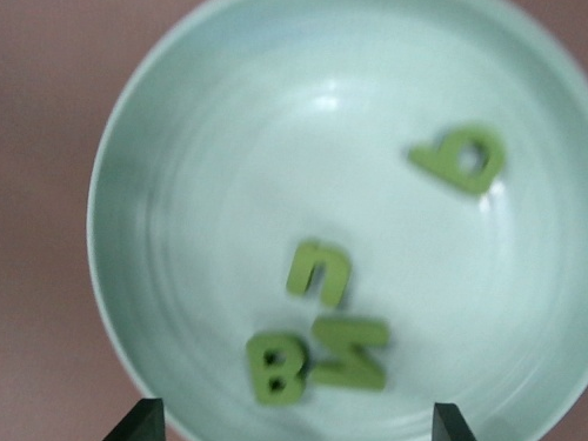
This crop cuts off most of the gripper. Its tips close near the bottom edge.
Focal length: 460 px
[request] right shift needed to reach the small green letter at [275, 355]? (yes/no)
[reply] no
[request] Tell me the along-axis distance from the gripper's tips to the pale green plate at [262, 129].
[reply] 2.3 cm
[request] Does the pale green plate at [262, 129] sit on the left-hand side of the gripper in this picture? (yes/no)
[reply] yes
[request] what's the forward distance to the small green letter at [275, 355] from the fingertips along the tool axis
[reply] 3.0 cm
